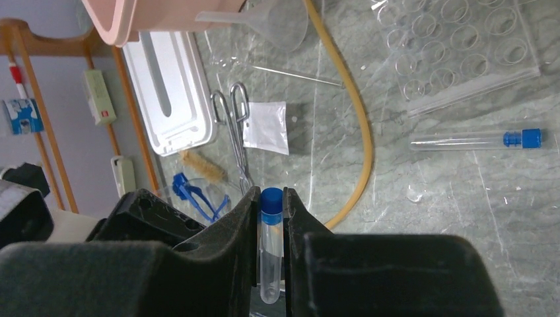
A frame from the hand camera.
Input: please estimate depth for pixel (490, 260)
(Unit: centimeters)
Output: It's 22.6 cm away.
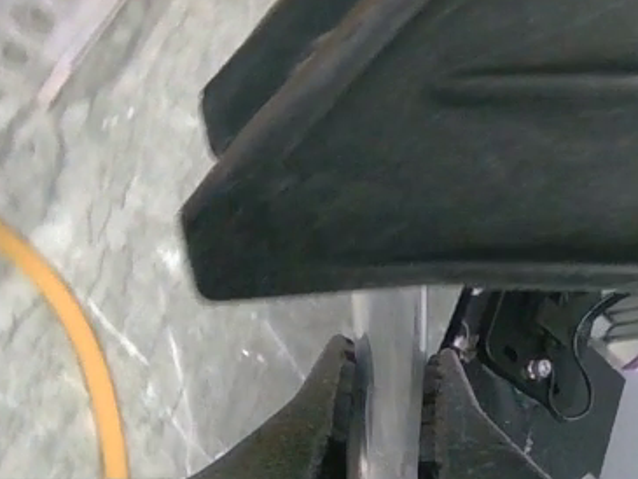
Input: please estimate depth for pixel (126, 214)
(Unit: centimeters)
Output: It's 29.8 cm away.
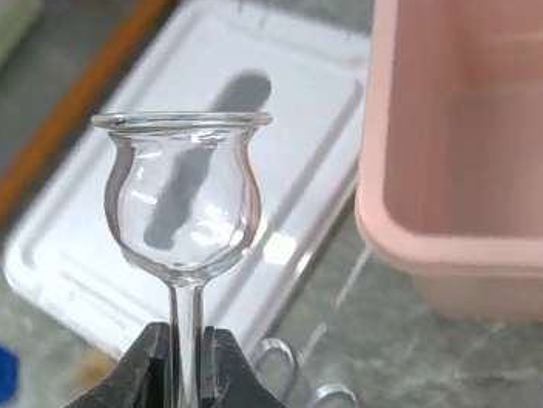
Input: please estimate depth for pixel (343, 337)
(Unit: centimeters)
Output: It's 41.7 cm away.
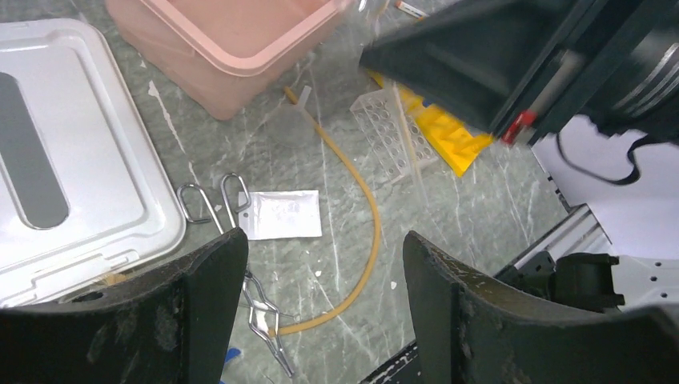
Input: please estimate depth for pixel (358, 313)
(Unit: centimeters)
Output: It's 42.7 cm away.
